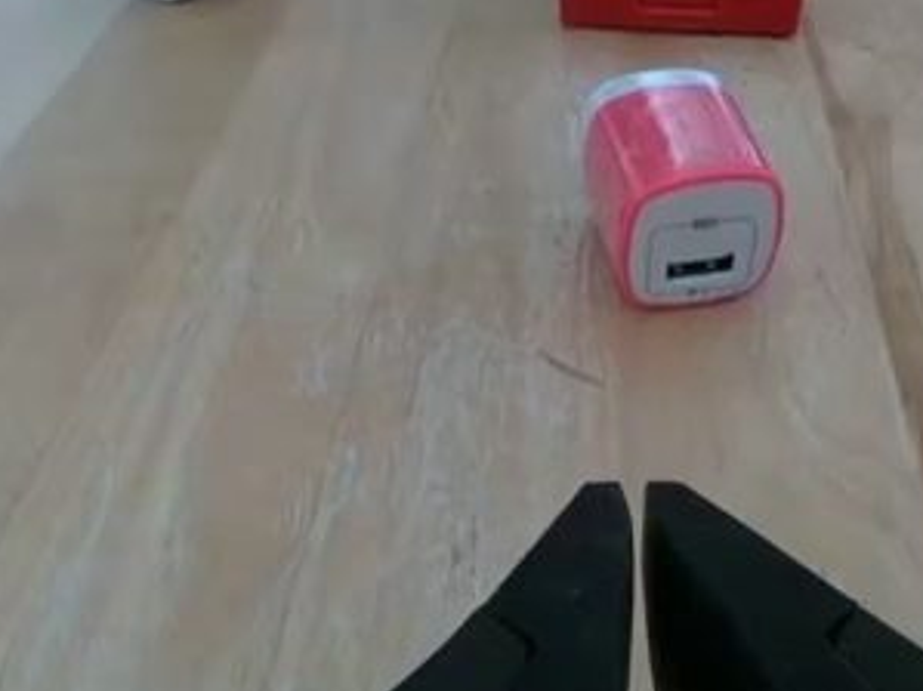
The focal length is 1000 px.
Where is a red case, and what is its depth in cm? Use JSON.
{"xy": [609, 1], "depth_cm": 25.8}
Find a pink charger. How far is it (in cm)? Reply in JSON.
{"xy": [686, 189], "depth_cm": 16.5}
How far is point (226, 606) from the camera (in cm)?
14.1
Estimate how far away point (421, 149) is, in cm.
22.4
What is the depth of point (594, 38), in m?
0.260
